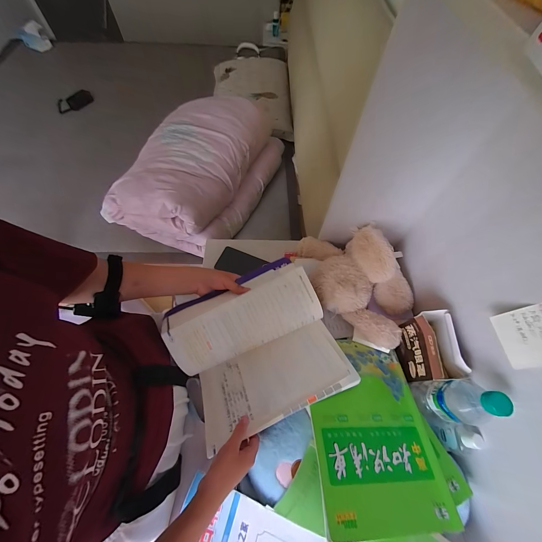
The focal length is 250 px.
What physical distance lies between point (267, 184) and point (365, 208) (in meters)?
0.62

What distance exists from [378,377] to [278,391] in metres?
0.20

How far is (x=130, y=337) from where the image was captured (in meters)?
0.42

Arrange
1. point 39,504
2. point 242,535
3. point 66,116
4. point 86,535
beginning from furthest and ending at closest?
point 66,116
point 242,535
point 86,535
point 39,504

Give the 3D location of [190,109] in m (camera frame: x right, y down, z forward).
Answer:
(-0.333, -0.671, 1.027)

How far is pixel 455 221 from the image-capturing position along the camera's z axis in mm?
530

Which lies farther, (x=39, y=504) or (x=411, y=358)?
(x=411, y=358)

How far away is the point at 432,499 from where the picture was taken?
0.38 m

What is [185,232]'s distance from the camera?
86.7cm

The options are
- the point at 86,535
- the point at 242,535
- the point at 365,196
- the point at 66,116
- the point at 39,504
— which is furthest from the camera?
the point at 66,116

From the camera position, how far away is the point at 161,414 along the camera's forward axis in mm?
381

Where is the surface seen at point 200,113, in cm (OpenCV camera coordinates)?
(-28.3, -63.6, 99.6)

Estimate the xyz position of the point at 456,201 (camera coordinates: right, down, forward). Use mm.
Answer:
(381, -142, 507)

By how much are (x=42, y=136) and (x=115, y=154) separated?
0.42 metres

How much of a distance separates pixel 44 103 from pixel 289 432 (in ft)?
6.70

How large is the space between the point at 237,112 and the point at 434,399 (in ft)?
3.71

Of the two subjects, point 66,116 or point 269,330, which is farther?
point 66,116

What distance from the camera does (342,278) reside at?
20.87 inches

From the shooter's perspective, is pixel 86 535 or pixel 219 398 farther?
pixel 219 398

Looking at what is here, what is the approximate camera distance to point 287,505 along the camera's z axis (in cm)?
39.7

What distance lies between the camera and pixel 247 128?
0.96 meters

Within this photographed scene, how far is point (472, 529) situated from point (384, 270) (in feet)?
1.50

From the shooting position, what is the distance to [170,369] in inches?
17.15
